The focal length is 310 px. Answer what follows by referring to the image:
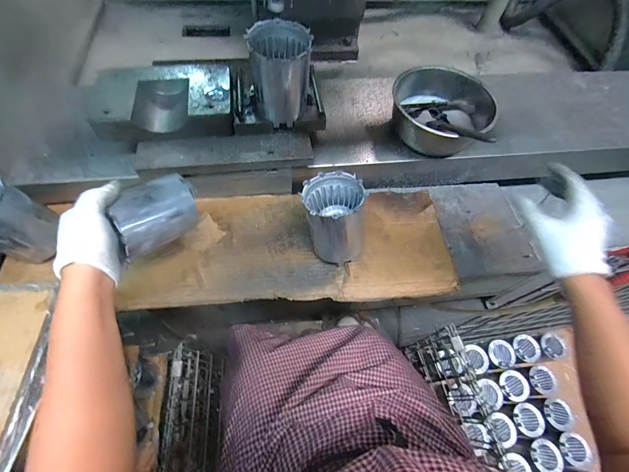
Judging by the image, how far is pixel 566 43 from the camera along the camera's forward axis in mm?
974

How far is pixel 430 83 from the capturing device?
624 millimetres

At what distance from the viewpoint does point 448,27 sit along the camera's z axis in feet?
3.503

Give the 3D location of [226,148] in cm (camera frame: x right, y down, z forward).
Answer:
(-14.5, -14.4, 51.5)

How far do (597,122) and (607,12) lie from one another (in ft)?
1.520

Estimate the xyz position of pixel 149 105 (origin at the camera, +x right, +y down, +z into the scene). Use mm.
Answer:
(-265, -211, 504)

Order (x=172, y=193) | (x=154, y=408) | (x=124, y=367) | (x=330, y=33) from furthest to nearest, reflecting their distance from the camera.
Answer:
(x=330, y=33) > (x=154, y=408) > (x=172, y=193) > (x=124, y=367)

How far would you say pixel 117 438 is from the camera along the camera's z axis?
11.20 inches

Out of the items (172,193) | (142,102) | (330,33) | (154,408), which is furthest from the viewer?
(330,33)

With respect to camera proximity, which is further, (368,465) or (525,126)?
(525,126)

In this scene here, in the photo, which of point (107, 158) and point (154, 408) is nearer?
point (107, 158)

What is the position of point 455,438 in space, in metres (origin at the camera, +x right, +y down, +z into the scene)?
(0.222, 0.320, 0.492)

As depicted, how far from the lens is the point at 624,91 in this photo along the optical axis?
70.1 centimetres

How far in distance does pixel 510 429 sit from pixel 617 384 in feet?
2.315

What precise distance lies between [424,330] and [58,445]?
3.947ft

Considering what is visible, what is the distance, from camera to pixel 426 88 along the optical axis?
63.4cm

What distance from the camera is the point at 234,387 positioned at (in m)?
0.593

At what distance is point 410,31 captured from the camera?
1.019 meters

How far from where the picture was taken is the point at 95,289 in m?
0.318

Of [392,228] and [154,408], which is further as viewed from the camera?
[154,408]

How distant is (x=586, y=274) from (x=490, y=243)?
206 mm

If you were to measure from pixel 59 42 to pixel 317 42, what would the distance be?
62.8 cm

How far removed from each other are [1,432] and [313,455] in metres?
0.368
